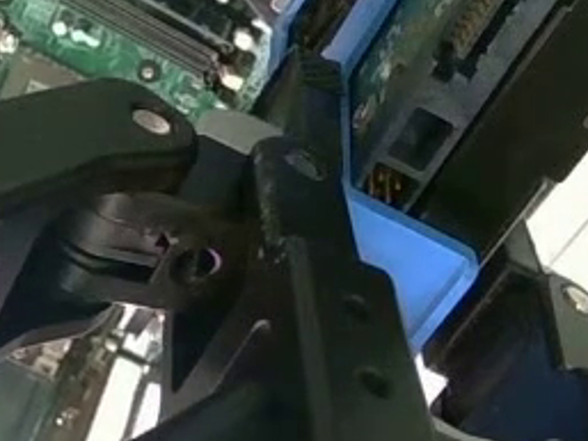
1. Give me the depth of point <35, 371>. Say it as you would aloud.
Forty-nine centimetres
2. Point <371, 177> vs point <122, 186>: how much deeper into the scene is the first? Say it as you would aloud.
Three centimetres
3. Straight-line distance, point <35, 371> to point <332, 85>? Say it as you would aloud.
Thirty-eight centimetres
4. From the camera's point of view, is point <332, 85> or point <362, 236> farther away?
Point <332, 85>
